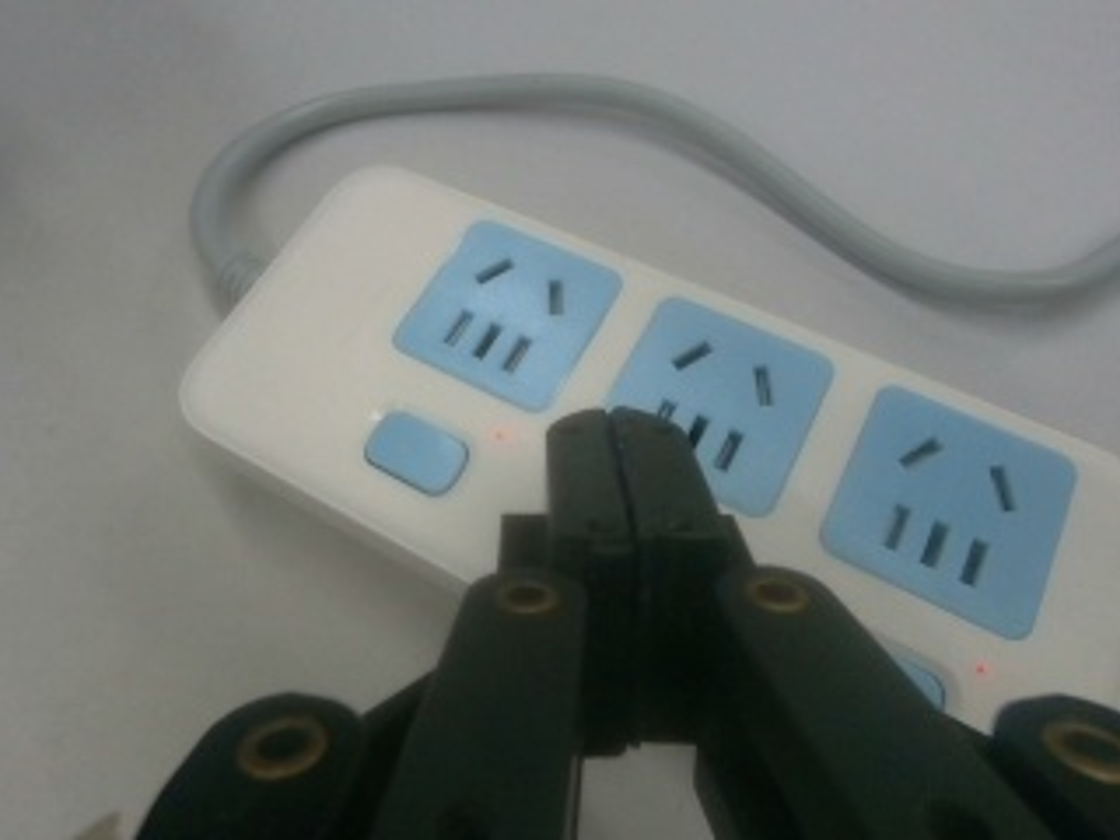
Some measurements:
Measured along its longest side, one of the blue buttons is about 17 mm.
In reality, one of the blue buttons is 11 mm wide.
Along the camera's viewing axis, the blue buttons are 134 mm out.
